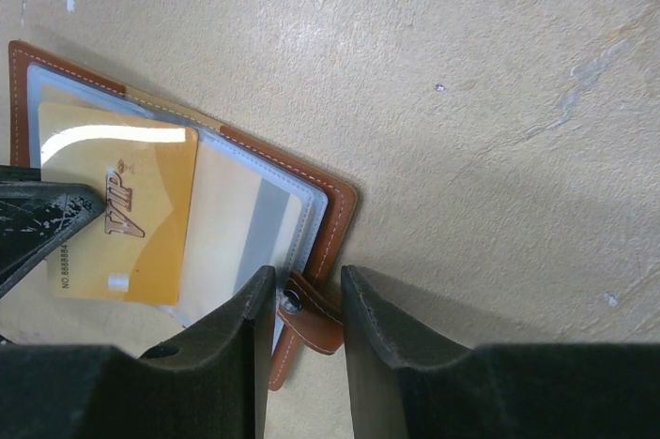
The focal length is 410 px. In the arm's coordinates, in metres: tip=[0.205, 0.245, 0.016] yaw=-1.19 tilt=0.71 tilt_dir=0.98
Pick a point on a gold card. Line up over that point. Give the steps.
Gold card: at (115, 152)
Where the gripper would land: (307, 273)
Error right in the image ≈ -0.075 m
Error up in the image ≈ 0.042 m
Image right, in the arm's axes = (cos(yaw), sin(yaw)) = (cos(-1.19), sin(-1.19)) = (0.372, -0.928)
Image up, in the arm's axes = (-sin(yaw), cos(yaw)) = (0.928, 0.372)
Move = error right * image right + error up * image up = -0.075 * (0.372, -0.928) + 0.042 * (0.928, 0.372) = (0.011, 0.085) m
Goal = tip + move = (0.205, 0.245) + (0.011, 0.085) = (0.216, 0.330) m
Distance to move = sqrt(0.011^2 + 0.085^2) = 0.086 m
Lined up before the move (within 0.02 m)? 0.086 >= 0.02, so no
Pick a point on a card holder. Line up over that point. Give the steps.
Card holder: at (48, 80)
Where the gripper would land: (307, 273)
Error right in the image ≈ -0.112 m
Error up in the image ≈ 0.068 m
Image right, in the arm's axes = (cos(yaw), sin(yaw)) = (cos(-1.19), sin(-1.19)) = (0.372, -0.928)
Image up, in the arm's axes = (-sin(yaw), cos(yaw)) = (0.928, 0.372)
Move = error right * image right + error up * image up = -0.112 * (0.372, -0.928) + 0.068 * (0.928, 0.372) = (0.021, 0.129) m
Goal = tip + move = (0.205, 0.245) + (0.021, 0.129) = (0.226, 0.374) m
Distance to move = sqrt(0.021^2 + 0.129^2) = 0.131 m
Lined up before the move (within 0.02 m)? 0.131 >= 0.02, so no
